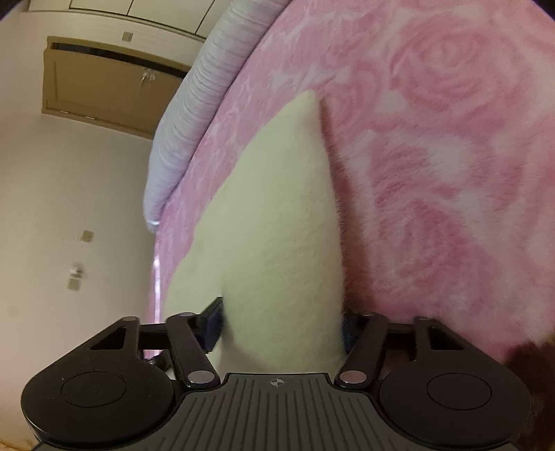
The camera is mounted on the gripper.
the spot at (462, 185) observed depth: 8.7 centimeters.
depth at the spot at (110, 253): 169.6 centimeters.
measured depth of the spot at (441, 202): 9.7 centimeters.
